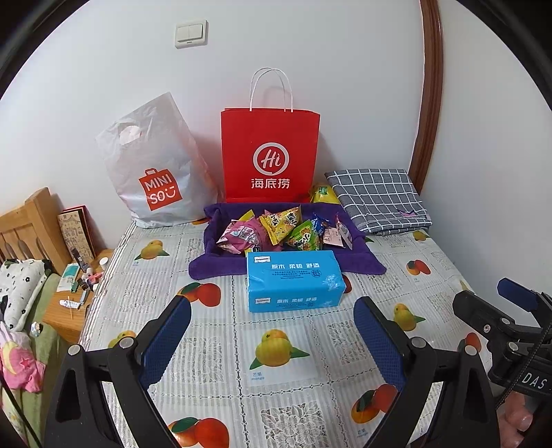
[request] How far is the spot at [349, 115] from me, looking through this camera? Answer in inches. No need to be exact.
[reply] roughly 20in
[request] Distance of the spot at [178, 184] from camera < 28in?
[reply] yep
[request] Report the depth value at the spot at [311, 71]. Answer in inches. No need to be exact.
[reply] roughly 17in
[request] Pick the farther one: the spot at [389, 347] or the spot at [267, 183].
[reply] the spot at [267, 183]
